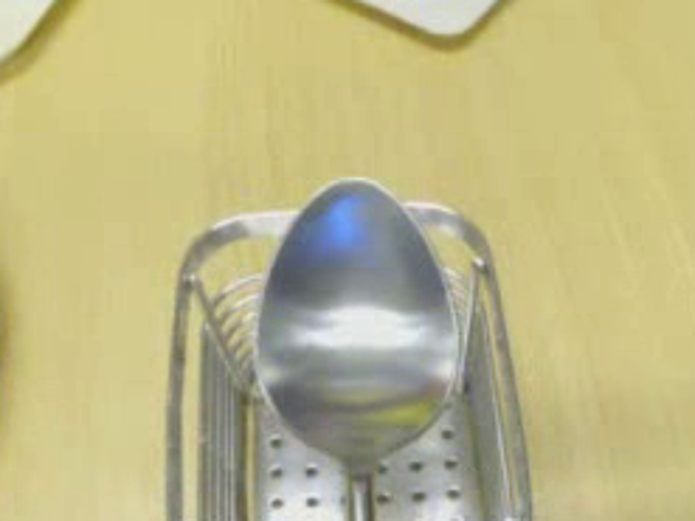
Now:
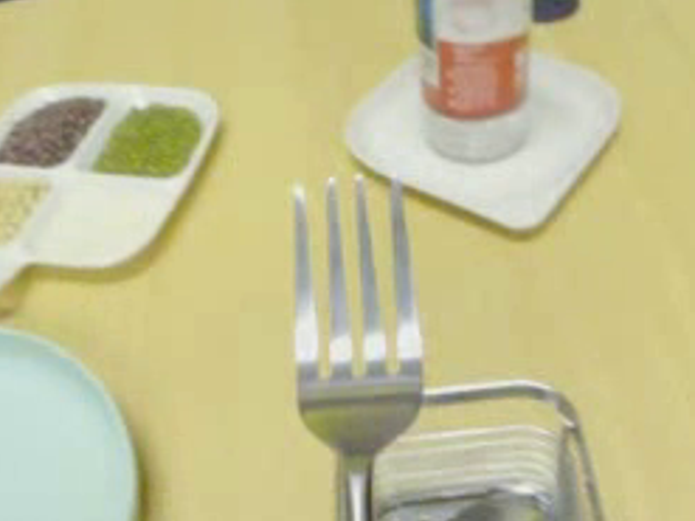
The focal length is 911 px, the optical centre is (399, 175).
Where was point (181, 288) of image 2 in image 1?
[52, 97]
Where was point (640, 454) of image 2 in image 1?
[567, 303]
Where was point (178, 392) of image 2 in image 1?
[37, 216]
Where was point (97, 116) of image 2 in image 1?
out of view
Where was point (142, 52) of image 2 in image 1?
out of view
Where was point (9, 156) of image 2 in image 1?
out of view
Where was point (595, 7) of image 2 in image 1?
out of view
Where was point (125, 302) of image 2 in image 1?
out of view
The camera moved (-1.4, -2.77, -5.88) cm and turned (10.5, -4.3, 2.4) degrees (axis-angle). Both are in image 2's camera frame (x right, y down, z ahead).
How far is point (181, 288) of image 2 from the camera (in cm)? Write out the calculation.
In image 1: (52, 97)
Lens distortion: too large to triangulate
Depth ≈ 45.2 cm
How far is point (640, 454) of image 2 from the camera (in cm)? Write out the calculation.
In image 1: (567, 303)
Lens distortion: too large to triangulate
Depth ≈ 34.4 cm
